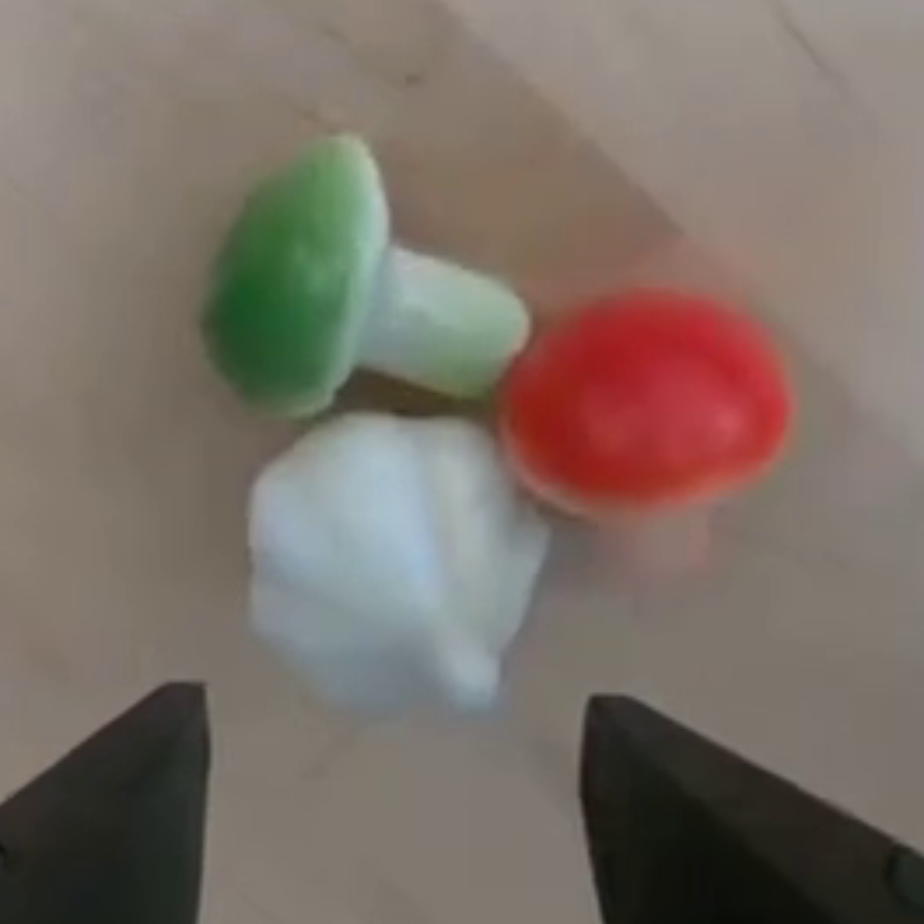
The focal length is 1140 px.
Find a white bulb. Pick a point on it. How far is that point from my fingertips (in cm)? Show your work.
Where the fingertips would meet: pixel (407, 729), depth ≈ 10.9 cm
White bulb: pixel (386, 558), depth ≈ 11.9 cm
Forward = object depth − fingertip depth = 11.9 − 10.9 = 1.0 cm
Right of the fingertips ≈ -0.1 cm
Down from the fingertips ≈ -1.6 cm
Distance = √(forward² + right² + down²) = √(1.0² + (-0.1)² + (-1.6)²) = 1.9 cm
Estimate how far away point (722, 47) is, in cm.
11.7
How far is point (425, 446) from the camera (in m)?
0.121
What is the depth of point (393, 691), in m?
0.126
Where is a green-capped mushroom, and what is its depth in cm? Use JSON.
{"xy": [348, 288], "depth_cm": 11.3}
